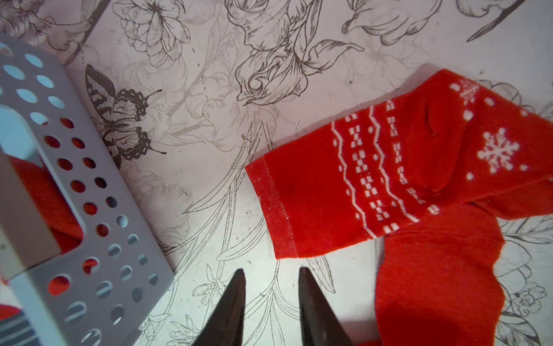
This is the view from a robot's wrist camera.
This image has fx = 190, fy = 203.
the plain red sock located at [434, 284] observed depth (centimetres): 14.0
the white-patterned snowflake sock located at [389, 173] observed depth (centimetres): 13.5
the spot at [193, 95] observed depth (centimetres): 14.9
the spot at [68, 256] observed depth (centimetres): 9.6
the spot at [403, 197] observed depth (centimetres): 13.2
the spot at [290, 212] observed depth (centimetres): 13.8
